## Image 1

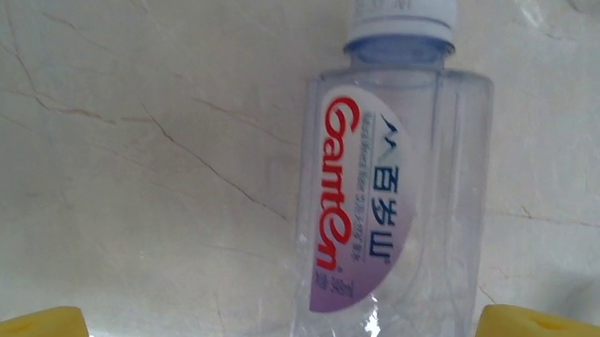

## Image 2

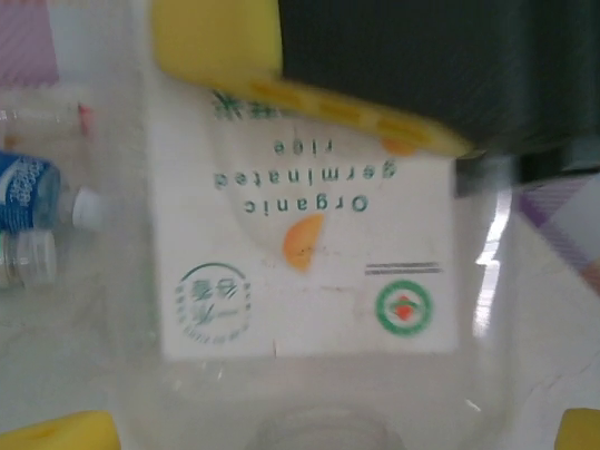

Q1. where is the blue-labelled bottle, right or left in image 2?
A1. left

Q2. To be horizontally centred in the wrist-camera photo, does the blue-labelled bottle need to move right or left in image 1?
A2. left

